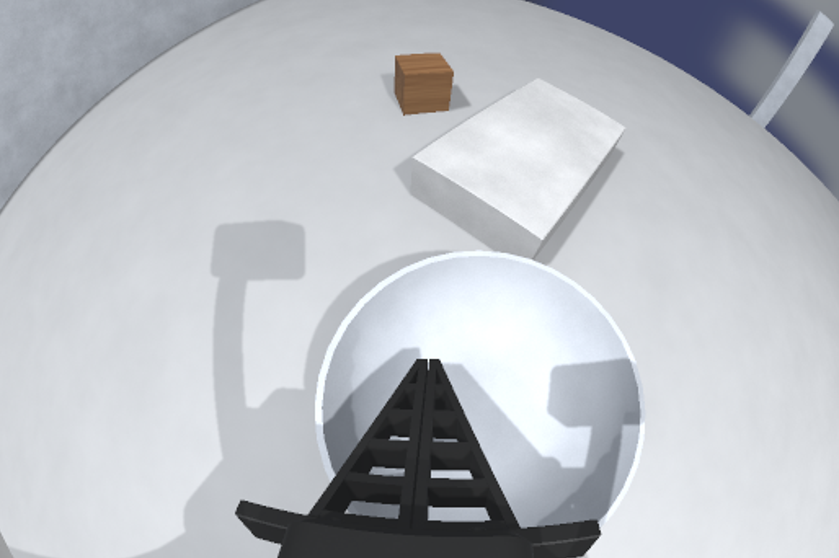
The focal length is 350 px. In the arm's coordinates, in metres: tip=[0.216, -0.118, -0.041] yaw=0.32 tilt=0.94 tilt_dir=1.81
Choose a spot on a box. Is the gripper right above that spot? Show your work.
Box: at (516, 167)
Going straight down, the gripper lands at: (426, 379)
Error right in the picture ≈ 0.048 m
Error up in the picture ≈ 0.124 m
Picture right, in the arm's axes = (cos(yaw), sin(yaw)) = (cos(0.32), sin(0.32)) = (0.949, 0.315)
Picture up, in the arm's axes = (-sin(yaw), cos(yaw)) = (-0.315, 0.949)
Move = error right × picture right + error up × picture up = 0.048 × (0.949, 0.315) + 0.124 × (-0.315, 0.949) = (0.006, 0.133) m
New position = tip + move = (0.216, -0.118) + (0.006, 0.133) = (0.222, 0.015) m
Length of the move = √(0.006² + 0.133²) = 0.133 m
Lined up (within 0.02 m)? 0.133 ≥ 0.02, so no
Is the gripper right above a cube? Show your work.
Cube: at (423, 84)
Going straight down, the gripper lands at: (426, 379)
Error right in the picture ≈ -0.015 m
Error up in the picture ≈ 0.227 m
Picture right, in the arm's axes = (cos(yaw), sin(yaw)) = (cos(0.32), sin(0.32)) = (0.949, 0.315)
Picture up, in the arm's axes = (-sin(yaw), cos(yaw)) = (-0.315, 0.949)
Move = error right × picture right + error up × picture up = -0.015 × (0.949, 0.315) + 0.227 × (-0.315, 0.949) = (-0.086, 0.211) m
New position = tip + move = (0.216, -0.118) + (-0.086, 0.211) = (0.130, 0.093) m
Length of the move = √((-0.086)² + 0.211²) = 0.228 m
Lined up (within 0.02 m)? 0.228 ≥ 0.02, so no
